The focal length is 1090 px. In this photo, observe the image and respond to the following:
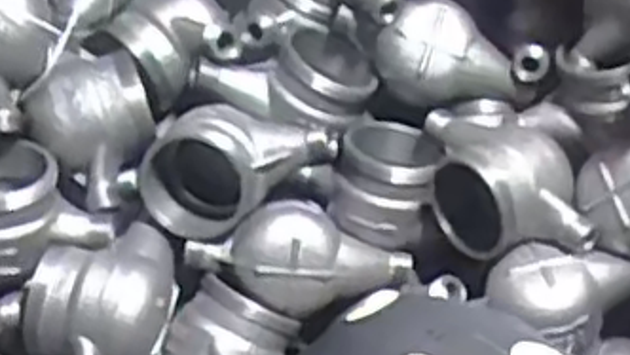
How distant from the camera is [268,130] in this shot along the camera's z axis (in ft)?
2.57

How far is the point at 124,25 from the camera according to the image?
81.9cm

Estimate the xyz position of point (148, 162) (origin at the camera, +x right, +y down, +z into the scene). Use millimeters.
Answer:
(-116, -10, 802)

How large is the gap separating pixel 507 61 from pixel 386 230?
0.529ft

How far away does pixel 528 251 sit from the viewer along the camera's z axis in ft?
2.50

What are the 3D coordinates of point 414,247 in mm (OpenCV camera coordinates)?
(76, 54, 833)

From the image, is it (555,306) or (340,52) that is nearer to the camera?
(555,306)

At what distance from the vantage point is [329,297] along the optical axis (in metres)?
0.79

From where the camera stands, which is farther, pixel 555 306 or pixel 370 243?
pixel 370 243

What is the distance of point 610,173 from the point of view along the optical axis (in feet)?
2.46

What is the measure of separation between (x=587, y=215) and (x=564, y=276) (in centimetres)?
5.2

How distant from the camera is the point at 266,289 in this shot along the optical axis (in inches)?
30.58

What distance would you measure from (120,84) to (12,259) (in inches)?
5.46

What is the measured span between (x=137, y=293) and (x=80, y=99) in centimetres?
14.1

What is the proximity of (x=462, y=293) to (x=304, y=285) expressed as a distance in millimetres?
116

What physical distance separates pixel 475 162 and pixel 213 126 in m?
0.19

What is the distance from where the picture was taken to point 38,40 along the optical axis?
2.413ft

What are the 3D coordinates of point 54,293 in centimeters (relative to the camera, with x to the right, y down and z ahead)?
(-17.1, 7.7, 75.4)

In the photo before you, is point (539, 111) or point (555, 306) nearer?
point (555, 306)

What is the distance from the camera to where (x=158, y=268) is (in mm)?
774

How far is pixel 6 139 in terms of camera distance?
30.56 inches
